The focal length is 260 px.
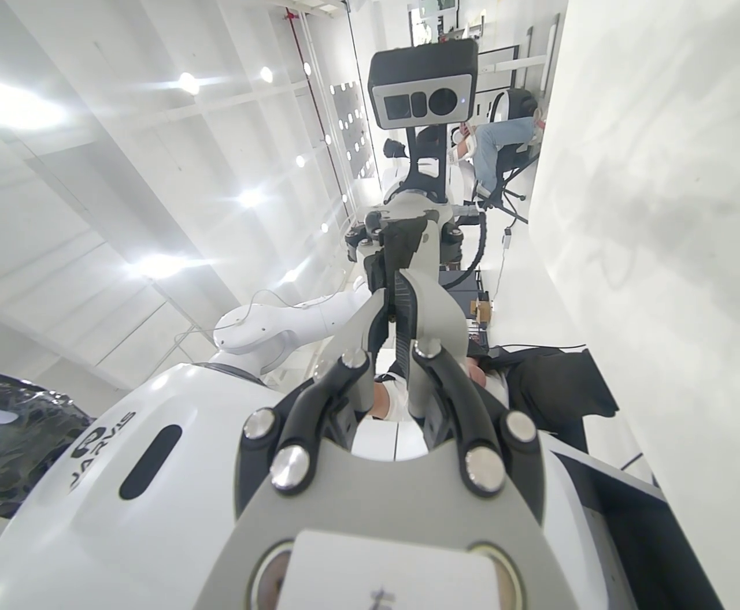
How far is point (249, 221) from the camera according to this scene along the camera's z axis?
3.85 m

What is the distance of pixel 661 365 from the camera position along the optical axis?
189 mm

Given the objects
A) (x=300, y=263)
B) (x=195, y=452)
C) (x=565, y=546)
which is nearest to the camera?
(x=565, y=546)

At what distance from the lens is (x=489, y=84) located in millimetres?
2802

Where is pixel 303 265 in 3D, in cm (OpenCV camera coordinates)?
(-165.7, -37.4, 479.0)

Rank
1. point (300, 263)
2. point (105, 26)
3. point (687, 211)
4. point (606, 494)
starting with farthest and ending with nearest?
point (300, 263)
point (105, 26)
point (606, 494)
point (687, 211)

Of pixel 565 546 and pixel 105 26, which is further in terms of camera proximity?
pixel 105 26

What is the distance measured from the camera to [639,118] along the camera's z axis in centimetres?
20.7

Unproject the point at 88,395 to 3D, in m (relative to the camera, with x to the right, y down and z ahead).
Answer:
(-2.965, 1.078, 2.501)

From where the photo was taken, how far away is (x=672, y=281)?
17.9 cm

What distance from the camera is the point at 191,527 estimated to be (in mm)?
263

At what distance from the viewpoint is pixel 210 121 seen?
3353 mm

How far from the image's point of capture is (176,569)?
9.64 inches

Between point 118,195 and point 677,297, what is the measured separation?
3901 mm

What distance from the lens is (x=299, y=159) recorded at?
4690 mm

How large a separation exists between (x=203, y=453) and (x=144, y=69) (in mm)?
4235

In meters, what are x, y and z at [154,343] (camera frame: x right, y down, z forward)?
(-2.668, 0.649, 2.884)

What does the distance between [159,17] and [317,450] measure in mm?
4845

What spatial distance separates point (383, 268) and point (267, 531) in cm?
11.7

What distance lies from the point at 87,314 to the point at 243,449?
367.3 centimetres

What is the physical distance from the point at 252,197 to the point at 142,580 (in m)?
4.40

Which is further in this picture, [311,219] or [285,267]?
[311,219]
